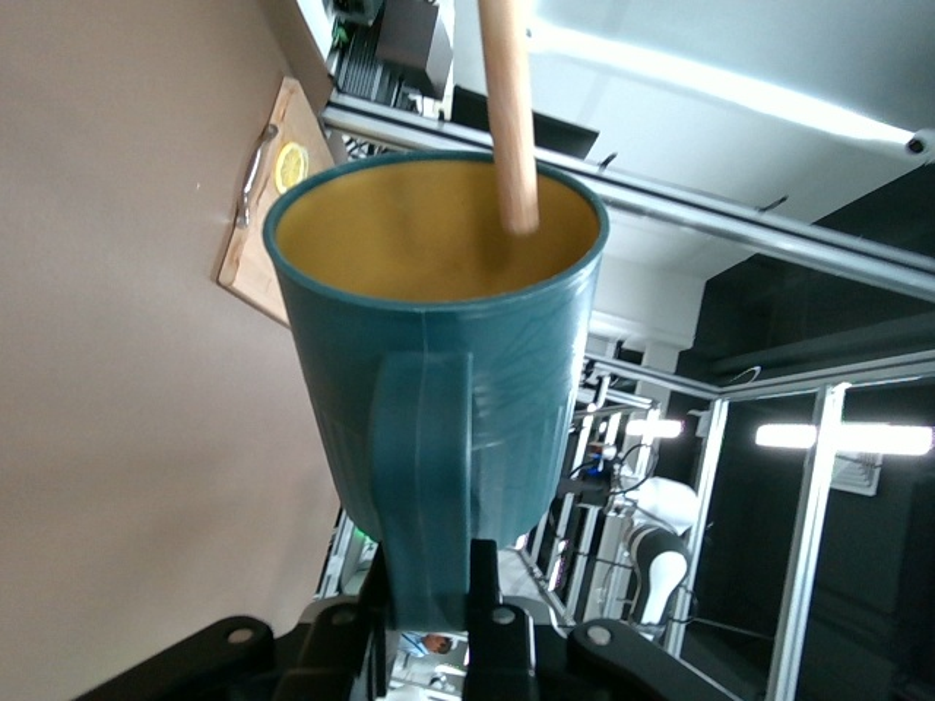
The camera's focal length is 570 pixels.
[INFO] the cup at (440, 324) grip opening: 0.06m
